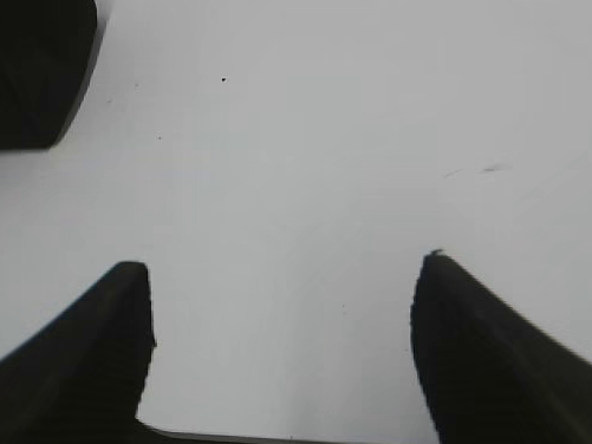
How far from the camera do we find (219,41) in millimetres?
477

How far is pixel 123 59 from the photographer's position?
47.6 cm

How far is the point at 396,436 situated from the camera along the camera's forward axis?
1.038 feet

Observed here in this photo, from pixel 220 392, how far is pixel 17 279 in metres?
0.157

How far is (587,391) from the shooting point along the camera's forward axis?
0.246 ft

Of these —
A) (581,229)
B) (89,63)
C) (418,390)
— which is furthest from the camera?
(89,63)

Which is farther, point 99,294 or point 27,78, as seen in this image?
point 27,78

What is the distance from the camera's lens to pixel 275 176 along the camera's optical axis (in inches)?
15.94

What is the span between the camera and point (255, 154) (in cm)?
41.6

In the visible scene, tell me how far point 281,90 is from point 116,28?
0.167 m

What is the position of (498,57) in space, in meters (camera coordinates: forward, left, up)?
(0.444, -0.156, 0.127)

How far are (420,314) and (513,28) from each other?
1.343ft

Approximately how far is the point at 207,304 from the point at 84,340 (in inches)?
10.90

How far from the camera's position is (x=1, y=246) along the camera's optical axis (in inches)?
15.50

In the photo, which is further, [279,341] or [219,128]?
[219,128]

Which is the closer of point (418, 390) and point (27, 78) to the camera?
point (418, 390)

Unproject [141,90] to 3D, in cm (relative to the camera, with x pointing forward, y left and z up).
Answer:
(45.7, 12.4, 10.5)

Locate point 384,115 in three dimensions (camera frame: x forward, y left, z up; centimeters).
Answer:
(42.5, -6.5, 7.9)

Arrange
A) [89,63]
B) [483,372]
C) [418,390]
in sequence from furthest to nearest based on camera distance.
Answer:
[89,63]
[418,390]
[483,372]

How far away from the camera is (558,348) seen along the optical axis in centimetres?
8.5

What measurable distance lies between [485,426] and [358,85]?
378 mm

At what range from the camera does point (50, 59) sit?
0.420m
